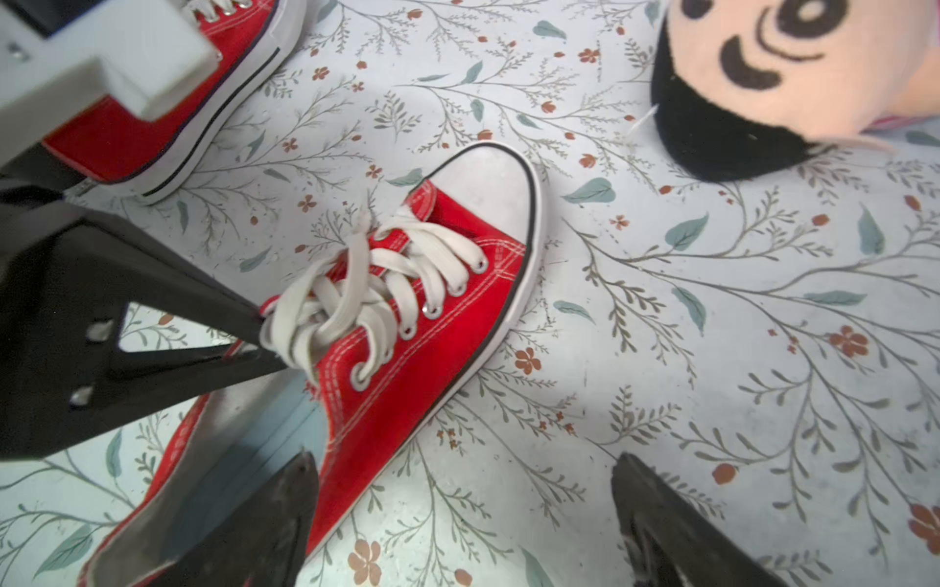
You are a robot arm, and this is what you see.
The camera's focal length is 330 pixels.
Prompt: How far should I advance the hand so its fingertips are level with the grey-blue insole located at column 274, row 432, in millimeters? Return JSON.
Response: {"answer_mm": 44}

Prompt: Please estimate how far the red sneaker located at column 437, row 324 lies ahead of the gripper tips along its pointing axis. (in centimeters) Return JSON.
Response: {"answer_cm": 6.5}

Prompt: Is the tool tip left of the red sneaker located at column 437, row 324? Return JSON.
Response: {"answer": false}

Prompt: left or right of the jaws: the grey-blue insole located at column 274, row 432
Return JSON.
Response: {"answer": "left"}

